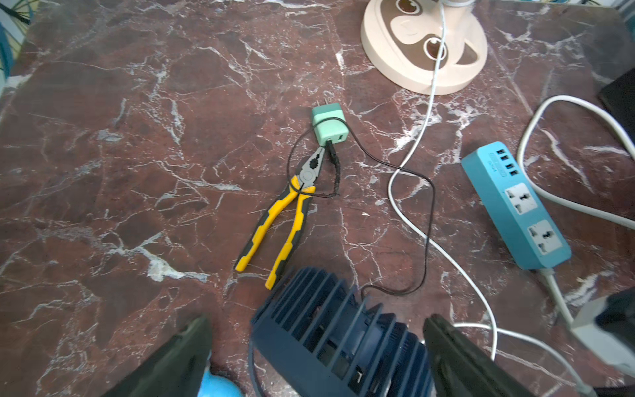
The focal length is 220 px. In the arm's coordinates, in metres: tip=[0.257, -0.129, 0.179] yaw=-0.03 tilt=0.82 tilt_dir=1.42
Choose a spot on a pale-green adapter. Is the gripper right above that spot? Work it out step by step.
Pale-green adapter: pixel (328, 125)
Spot straight below the gripper: (306, 309)
Gap right in the picture ≈ 0.034 m
Gap up in the picture ≈ 0.199 m
Picture right, in the arm's axes = (cos(yaw), sin(yaw)) = (cos(-0.03), sin(-0.03)) = (1.000, -0.030)
Picture up, in the arm's axes = (-sin(yaw), cos(yaw)) = (0.030, 1.000)
Move = gap right × picture right + gap up × picture up = 0.034 × (1.000, -0.030) + 0.199 × (0.030, 1.000) = (0.040, 0.198) m
New position = tip + move = (0.257, -0.129) + (0.040, 0.198) = (0.297, 0.069) m
Length of the move = √(0.040² + 0.198²) = 0.202 m
Lined up (within 0.02 m)? 0.202 ≥ 0.02, so no
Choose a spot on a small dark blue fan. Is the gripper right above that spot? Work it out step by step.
Small dark blue fan: pixel (337, 336)
Spot straight below the gripper: (306, 309)
Gap right in the picture ≈ 0.018 m
Gap up in the picture ≈ -0.014 m
Picture right, in the arm's axes = (cos(yaw), sin(yaw)) = (cos(-0.03), sin(-0.03)) = (1.000, -0.030)
Picture up, in the arm's axes = (-sin(yaw), cos(yaw)) = (0.030, 1.000)
Move = gap right × picture right + gap up × picture up = 0.018 × (1.000, -0.030) + (-0.014) × (0.030, 1.000) = (0.018, -0.015) m
New position = tip + move = (0.257, -0.129) + (0.018, -0.015) = (0.275, -0.144) m
Length of the move = √(0.018² + (-0.015)²) = 0.023 m
Lined up (within 0.02 m)? 0.023 ≥ 0.02, so no
